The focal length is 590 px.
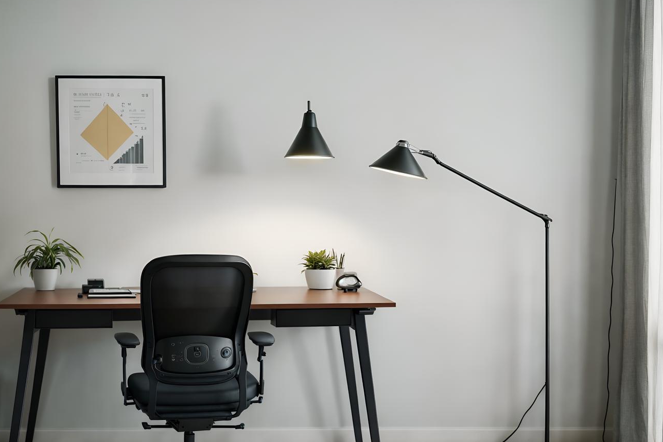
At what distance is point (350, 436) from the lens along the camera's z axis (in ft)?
10.2

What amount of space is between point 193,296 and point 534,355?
1.97m

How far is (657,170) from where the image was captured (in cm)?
298

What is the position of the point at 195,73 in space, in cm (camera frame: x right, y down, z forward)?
(-71, -76, 307)

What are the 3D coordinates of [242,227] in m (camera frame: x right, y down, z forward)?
(-0.47, 0.03, 3.09)

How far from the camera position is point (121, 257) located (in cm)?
303

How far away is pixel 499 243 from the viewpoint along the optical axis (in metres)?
3.22

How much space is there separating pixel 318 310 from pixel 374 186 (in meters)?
0.85

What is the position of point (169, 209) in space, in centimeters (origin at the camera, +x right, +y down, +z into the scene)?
(-85, -6, 306)

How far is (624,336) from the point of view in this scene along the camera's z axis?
10.2 ft

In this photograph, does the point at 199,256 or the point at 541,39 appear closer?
the point at 199,256

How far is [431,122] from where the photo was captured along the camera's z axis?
126 inches

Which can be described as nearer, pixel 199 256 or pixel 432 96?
pixel 199 256

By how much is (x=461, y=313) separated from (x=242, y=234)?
124 centimetres

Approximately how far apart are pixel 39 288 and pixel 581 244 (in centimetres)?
280

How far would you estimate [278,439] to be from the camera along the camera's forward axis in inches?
121

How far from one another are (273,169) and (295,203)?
0.21m

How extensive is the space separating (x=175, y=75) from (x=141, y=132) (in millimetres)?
343

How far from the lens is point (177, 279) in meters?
2.15

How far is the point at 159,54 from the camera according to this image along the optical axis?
10.0 feet
